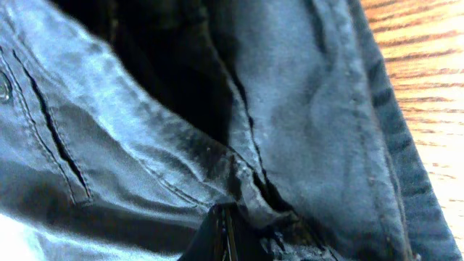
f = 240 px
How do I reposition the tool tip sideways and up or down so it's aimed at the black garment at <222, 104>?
I'd say 0.2 centimetres left and 4.7 centimetres up.
